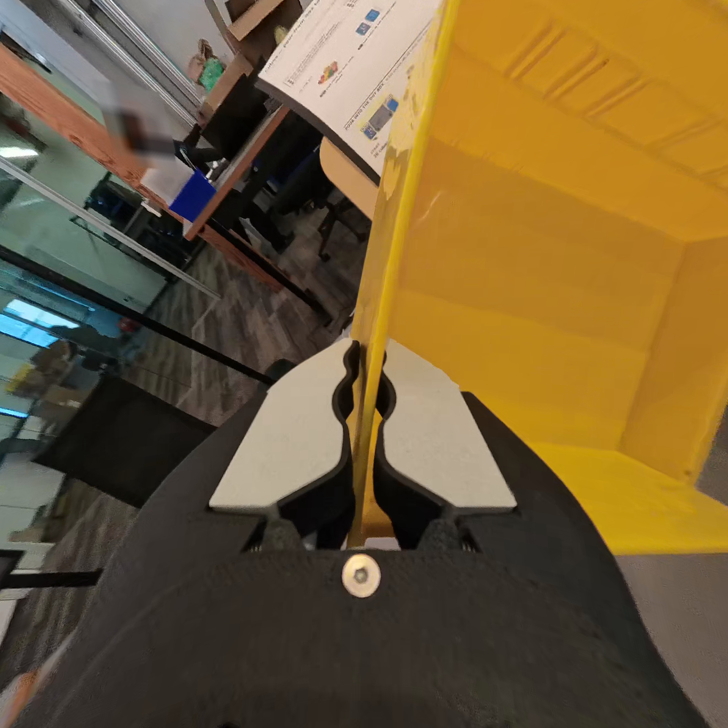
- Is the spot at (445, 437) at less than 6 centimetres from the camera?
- No.
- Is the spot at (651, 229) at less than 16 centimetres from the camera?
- No.
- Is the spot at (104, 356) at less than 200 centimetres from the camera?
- No.
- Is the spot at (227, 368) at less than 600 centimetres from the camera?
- Yes.
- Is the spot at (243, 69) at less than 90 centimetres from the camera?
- No.
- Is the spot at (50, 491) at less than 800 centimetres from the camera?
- Yes.
